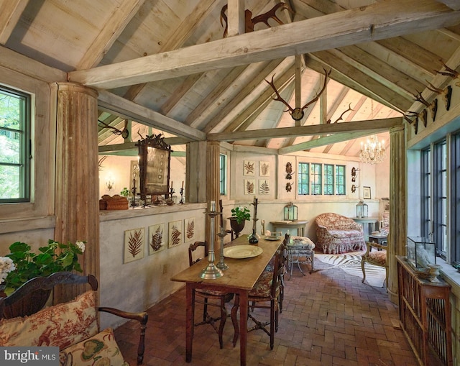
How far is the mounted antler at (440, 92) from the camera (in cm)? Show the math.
Endpoints: (448, 85), (448, 110)
Actual size ≈ 24.4 cm
Size in pixels = 110 - 85 = 25 px
Focal length ≈ 250 px
Distance from the camera = focal length × actual size / size in pixels = 250 × 24.4 / 25 = 244.0 cm
